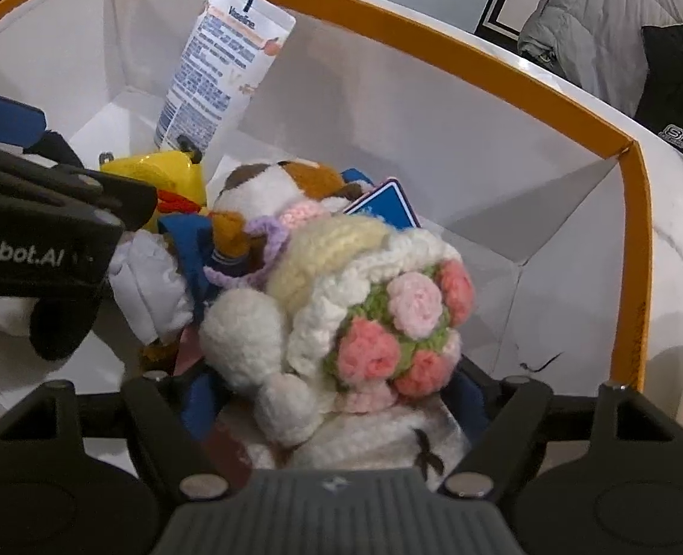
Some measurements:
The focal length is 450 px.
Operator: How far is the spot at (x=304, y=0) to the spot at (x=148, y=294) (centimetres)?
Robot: 15.8 cm
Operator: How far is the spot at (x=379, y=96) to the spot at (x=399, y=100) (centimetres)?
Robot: 1.1 cm
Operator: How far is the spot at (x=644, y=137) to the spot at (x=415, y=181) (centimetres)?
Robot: 33.5 cm
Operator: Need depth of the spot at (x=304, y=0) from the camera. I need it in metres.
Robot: 0.192 m
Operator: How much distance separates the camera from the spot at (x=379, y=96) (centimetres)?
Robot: 21.4 cm
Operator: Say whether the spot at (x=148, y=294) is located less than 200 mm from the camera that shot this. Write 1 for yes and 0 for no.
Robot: 1
